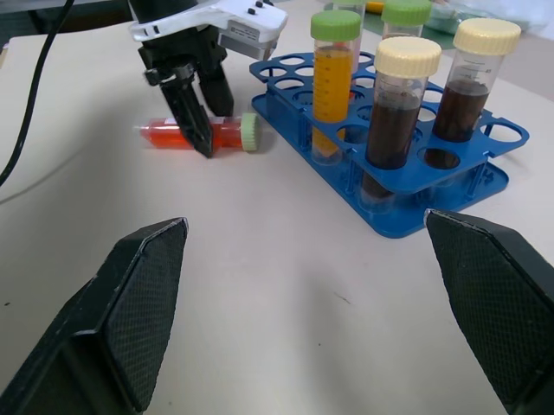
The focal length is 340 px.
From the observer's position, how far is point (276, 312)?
7.76 inches

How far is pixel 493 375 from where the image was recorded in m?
0.07

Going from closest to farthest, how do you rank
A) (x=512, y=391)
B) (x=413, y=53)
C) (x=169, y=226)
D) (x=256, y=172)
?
(x=512, y=391) < (x=169, y=226) < (x=413, y=53) < (x=256, y=172)

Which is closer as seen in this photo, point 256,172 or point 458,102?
point 458,102

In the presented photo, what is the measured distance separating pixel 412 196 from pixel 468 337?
197 mm

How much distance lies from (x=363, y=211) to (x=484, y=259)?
0.18 metres

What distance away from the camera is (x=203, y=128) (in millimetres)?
302

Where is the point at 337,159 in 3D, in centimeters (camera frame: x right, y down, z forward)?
(5.5, -4.1, 28.9)

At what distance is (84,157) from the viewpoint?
32.9 centimetres

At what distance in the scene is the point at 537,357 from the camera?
0.06 meters

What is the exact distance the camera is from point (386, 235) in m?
0.24

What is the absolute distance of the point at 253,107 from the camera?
15.53 inches

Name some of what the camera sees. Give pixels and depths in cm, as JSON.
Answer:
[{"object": "orange-filled tube", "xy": [331, 82], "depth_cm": 26.3}]

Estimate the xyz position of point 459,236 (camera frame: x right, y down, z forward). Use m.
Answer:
(0.046, 0.007, 0.084)

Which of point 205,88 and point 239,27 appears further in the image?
point 205,88

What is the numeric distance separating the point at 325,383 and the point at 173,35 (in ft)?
0.83

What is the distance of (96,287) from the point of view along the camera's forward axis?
0.204 ft

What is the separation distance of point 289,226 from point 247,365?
104 millimetres
